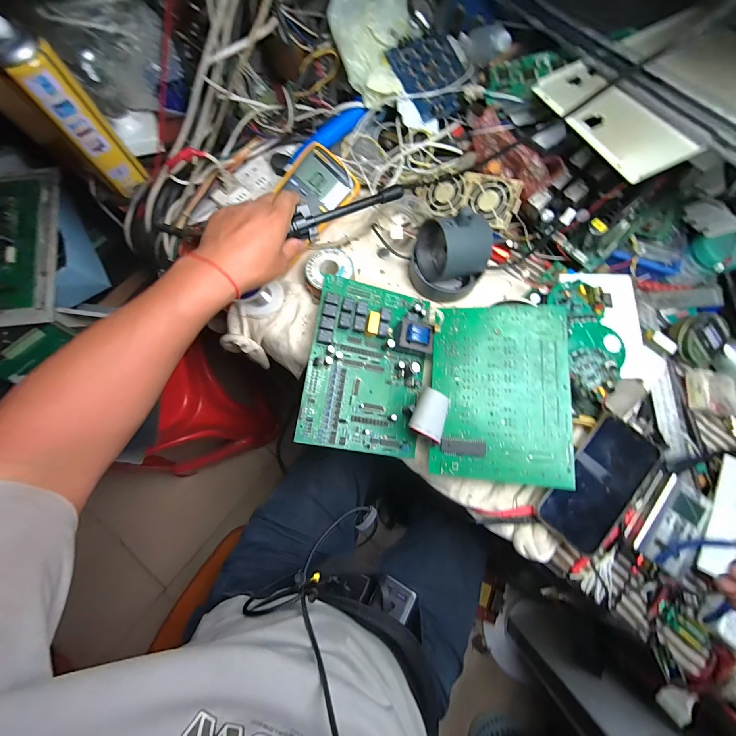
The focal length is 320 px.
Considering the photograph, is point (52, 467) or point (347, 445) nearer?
point (52, 467)

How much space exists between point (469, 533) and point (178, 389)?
621 millimetres

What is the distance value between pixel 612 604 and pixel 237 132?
0.843 m

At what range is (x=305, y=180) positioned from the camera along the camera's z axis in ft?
1.519

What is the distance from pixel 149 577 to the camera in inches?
37.44

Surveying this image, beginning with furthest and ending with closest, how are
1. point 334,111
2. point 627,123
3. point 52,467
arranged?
1. point 334,111
2. point 627,123
3. point 52,467

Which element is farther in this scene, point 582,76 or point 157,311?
point 582,76

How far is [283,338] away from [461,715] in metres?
1.217

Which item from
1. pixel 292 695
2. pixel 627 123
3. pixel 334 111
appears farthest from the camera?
pixel 334 111

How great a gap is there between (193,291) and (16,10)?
55.4 centimetres

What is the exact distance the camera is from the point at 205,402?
28.04 inches

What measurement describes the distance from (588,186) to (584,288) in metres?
0.132

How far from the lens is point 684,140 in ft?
1.047

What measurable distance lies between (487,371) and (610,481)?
0.196 m

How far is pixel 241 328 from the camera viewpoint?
1.552ft

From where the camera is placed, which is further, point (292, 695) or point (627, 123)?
point (627, 123)

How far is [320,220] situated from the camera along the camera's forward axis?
400 mm

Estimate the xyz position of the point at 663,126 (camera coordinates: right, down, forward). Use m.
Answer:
(0.304, -0.248, 0.328)

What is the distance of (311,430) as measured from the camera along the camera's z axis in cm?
39.6

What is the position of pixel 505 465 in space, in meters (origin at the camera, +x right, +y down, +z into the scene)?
(0.164, 0.116, 0.379)

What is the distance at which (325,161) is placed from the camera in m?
0.464

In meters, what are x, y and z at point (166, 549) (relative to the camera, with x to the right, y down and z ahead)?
(-0.616, 0.555, 0.977)

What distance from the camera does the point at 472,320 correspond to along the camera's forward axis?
0.424 meters
